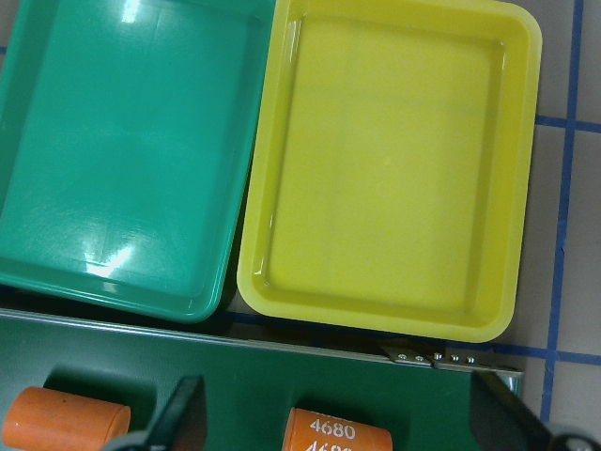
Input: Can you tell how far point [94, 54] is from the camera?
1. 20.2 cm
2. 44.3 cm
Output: 2
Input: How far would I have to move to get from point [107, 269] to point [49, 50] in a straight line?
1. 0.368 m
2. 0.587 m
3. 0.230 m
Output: 3
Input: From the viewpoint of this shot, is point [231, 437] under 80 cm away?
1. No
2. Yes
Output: 2
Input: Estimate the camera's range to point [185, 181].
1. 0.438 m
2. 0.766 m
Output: 1
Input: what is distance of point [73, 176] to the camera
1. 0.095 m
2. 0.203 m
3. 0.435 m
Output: 3
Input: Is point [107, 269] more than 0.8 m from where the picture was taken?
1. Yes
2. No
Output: 2
